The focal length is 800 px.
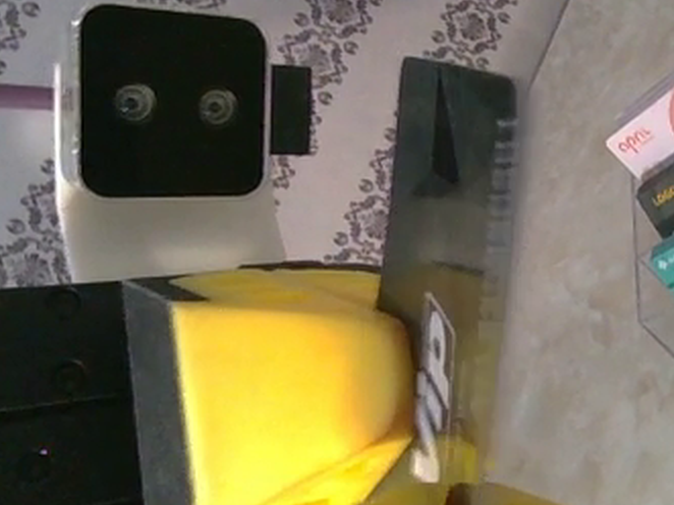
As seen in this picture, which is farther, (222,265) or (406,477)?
(222,265)

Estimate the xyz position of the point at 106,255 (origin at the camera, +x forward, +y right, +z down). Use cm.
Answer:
(18.0, -4.9, 0.0)

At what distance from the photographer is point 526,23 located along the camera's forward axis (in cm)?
86.0

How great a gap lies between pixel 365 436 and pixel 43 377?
0.267ft

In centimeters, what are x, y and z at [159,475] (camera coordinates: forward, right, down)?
(13.4, -2.8, 3.6)

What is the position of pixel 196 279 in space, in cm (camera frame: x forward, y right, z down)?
(14.8, -2.5, 0.5)

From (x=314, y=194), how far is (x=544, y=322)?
13.11 inches

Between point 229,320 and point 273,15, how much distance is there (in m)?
0.726

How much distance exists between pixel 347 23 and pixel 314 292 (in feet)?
2.370

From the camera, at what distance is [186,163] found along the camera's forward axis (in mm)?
183

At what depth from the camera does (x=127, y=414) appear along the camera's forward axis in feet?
0.553

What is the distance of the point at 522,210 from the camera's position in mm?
659

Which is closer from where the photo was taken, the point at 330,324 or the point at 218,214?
the point at 330,324

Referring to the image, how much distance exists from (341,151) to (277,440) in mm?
711

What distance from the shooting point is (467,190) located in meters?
0.095

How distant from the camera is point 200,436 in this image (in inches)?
4.63

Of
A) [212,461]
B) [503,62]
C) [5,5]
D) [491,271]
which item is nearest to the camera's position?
[491,271]

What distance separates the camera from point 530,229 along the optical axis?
0.629 m

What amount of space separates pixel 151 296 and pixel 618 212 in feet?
1.411

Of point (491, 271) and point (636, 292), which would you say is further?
point (636, 292)

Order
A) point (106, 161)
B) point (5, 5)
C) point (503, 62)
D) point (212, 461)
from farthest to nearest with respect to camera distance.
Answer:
1. point (503, 62)
2. point (5, 5)
3. point (106, 161)
4. point (212, 461)

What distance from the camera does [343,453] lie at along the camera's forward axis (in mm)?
109

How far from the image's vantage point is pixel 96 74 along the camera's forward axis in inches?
6.84
